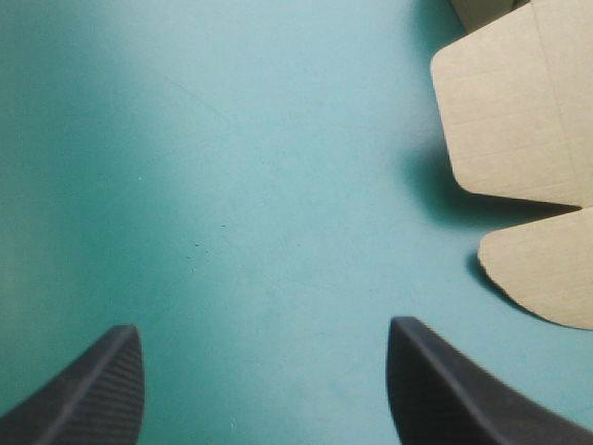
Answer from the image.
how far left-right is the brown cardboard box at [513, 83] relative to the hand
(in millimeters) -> My estimate is 193 mm to the right.
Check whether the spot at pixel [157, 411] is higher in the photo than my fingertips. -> No.
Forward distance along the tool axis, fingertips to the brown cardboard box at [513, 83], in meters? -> 0.297 m ahead.
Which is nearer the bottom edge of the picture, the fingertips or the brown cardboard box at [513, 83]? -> The fingertips are closer to the bottom edge than the brown cardboard box at [513, 83].
